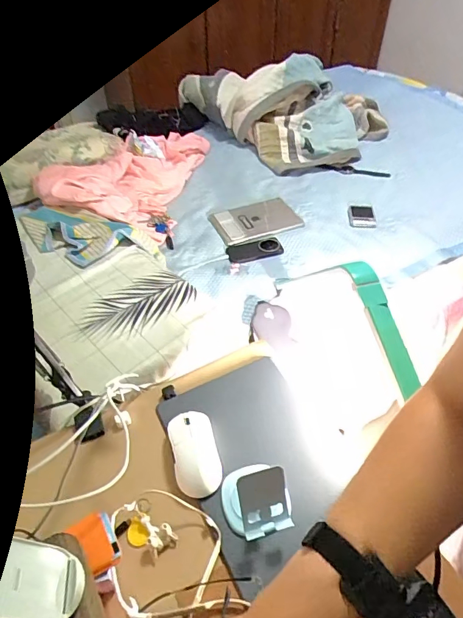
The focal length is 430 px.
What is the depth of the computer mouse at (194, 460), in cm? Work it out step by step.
Opposite edges: (187, 411), (203, 498)
Real size ≈ 12.3 cm
Size in pixels = sqrt((203 - 187)^2 + (498 - 411)^2) = 88 px
Depth = focal length * real size / size in pixels = 430 * 12.3 / 88 = 60.1 cm
